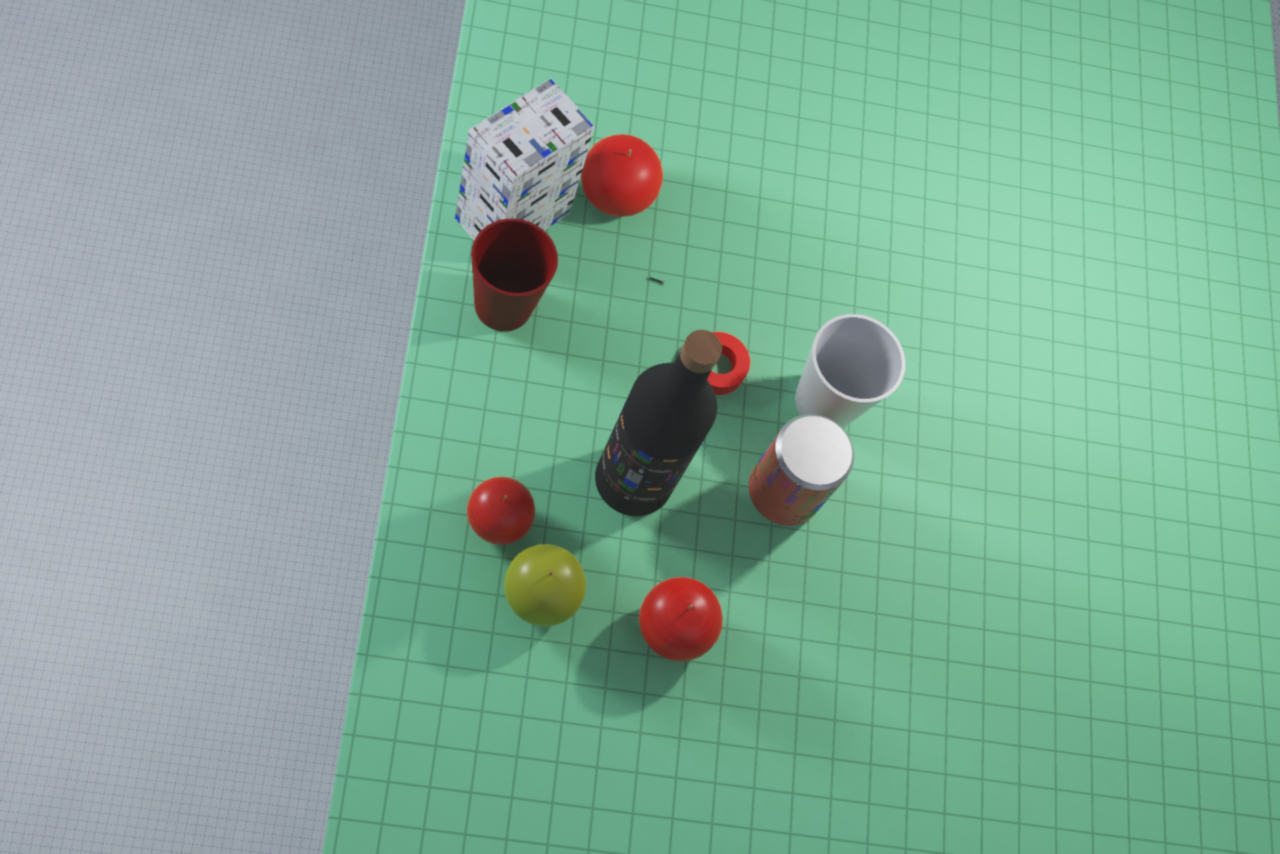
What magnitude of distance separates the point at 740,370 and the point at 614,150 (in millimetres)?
249

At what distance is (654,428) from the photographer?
4.423 ft

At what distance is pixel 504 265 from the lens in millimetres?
1566

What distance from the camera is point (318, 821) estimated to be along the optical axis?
226.7 cm

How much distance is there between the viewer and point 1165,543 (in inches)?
63.75

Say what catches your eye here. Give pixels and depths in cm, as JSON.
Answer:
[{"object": "can", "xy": [801, 469], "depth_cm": 145.4}, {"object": "bottle", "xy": [660, 429], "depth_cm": 134.6}]

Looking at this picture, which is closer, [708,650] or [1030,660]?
[708,650]

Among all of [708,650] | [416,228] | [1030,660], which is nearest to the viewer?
[708,650]

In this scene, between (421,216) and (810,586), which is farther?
(421,216)

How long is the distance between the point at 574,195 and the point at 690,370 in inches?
15.26

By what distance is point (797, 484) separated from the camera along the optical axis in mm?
1453

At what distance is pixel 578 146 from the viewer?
1497 millimetres

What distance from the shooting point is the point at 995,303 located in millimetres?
1689

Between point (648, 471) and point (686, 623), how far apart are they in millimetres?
138

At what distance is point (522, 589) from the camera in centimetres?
141.8

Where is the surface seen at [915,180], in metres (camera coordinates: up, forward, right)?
(0.263, 1.728, 0.294)

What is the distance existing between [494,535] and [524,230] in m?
0.289

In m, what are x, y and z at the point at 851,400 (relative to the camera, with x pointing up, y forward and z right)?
(0.024, 1.493, 0.195)
